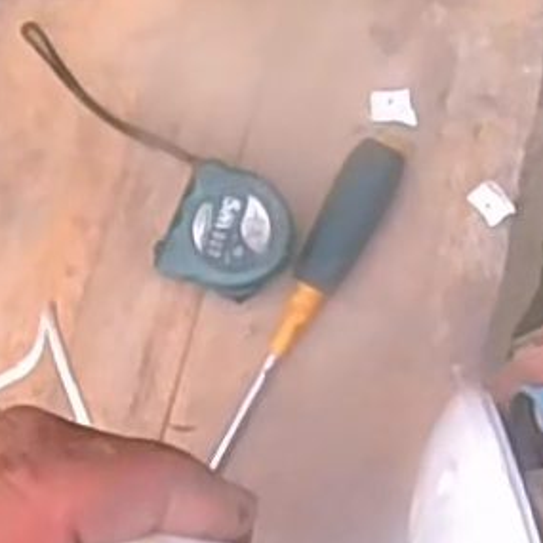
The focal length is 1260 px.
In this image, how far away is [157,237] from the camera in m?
0.69

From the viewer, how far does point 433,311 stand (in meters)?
0.70

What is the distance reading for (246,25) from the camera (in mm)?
700

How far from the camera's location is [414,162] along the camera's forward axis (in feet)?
2.31

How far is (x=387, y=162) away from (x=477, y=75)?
8.8 centimetres

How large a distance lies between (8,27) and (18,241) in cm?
11.9

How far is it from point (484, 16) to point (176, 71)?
7.02 inches

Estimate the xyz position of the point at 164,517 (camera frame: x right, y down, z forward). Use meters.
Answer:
(-0.019, 0.043, 0.227)

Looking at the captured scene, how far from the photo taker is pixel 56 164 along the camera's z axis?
68.6 cm

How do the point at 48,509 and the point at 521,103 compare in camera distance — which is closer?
the point at 48,509

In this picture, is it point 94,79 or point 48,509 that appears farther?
point 94,79

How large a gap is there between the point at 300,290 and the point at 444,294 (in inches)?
3.19

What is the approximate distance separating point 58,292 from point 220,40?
16.6 cm

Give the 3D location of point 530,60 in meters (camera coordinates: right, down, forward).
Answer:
(0.146, -0.120, 0.720)

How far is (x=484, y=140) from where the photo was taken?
0.72m

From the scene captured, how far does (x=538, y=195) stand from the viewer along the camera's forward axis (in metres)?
1.21

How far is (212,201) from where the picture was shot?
2.184 feet

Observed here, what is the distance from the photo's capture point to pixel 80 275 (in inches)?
27.03

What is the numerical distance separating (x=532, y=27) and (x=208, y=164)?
0.673 feet

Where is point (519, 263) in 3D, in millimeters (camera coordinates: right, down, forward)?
(229, -9, 1201)

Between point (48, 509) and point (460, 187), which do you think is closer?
point (48, 509)
